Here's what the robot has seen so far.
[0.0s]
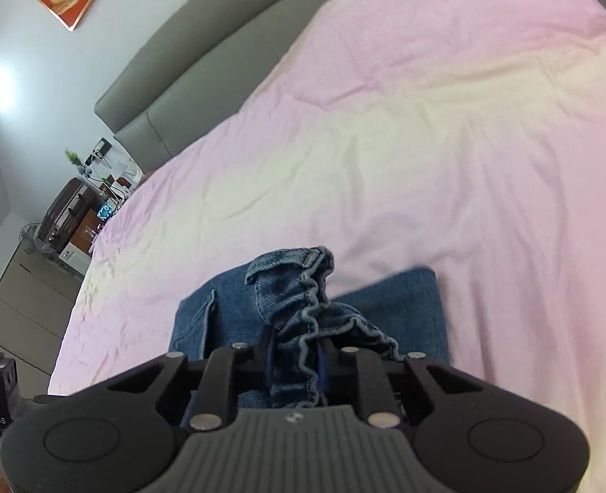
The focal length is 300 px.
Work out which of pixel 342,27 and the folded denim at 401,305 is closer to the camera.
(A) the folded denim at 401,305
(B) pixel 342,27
A
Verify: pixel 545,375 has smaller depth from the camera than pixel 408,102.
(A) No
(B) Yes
B
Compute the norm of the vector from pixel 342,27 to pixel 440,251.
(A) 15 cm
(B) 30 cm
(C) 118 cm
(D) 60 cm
D
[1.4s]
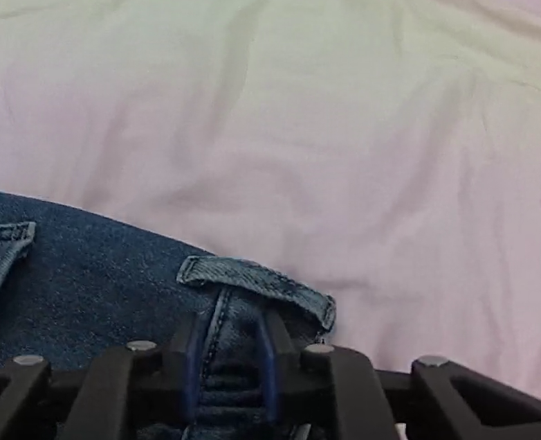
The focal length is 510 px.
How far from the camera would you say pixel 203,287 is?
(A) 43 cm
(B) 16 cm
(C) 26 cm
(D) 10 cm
B
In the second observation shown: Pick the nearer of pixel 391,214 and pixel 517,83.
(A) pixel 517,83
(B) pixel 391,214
B
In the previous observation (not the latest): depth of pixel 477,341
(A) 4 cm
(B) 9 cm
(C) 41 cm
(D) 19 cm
D
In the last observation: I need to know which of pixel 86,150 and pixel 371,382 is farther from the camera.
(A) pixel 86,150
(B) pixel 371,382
A
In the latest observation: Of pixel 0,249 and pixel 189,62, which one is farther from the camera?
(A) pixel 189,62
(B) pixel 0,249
A
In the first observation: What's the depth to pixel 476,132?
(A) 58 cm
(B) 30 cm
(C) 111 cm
B
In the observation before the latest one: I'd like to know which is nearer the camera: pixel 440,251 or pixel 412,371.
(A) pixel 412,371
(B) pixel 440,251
A
